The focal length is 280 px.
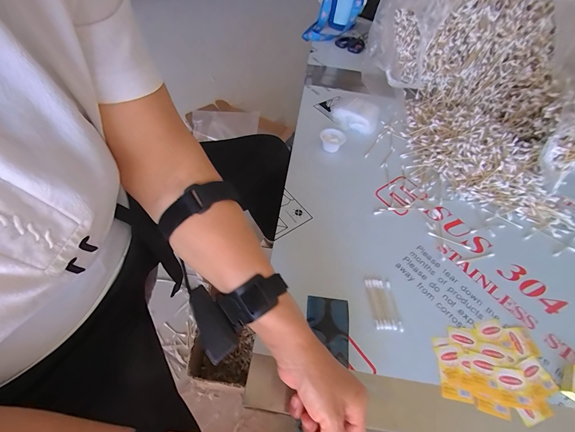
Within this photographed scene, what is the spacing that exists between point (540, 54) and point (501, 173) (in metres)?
0.335

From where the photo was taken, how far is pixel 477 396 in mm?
349

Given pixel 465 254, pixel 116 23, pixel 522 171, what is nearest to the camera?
pixel 116 23

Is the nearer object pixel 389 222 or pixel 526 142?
pixel 389 222

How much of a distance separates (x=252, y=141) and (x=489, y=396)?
21.61 inches

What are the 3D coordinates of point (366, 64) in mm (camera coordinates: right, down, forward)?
(211, -402, 743)

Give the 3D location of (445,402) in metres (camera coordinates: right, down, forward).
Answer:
(0.196, 0.231, 0.347)

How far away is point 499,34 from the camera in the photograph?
0.613 m

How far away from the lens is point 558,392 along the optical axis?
358mm

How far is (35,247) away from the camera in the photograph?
0.168 metres

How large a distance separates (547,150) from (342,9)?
2.566 ft

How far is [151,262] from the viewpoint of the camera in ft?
1.232

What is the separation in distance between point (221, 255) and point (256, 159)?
35.2cm

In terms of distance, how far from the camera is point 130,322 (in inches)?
14.27

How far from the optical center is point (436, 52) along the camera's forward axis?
0.656m

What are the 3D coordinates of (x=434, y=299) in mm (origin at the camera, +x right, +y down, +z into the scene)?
(223, 127, 425)

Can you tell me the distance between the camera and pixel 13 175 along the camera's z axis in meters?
0.150

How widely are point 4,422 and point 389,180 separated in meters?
0.589

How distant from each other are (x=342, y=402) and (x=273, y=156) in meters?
0.449

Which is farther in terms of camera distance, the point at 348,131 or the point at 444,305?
the point at 348,131

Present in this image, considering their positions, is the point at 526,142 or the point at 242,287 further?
the point at 526,142

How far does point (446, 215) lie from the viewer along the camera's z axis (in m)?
0.522

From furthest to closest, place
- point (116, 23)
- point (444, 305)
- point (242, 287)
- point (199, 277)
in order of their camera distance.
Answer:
1. point (199, 277)
2. point (444, 305)
3. point (242, 287)
4. point (116, 23)
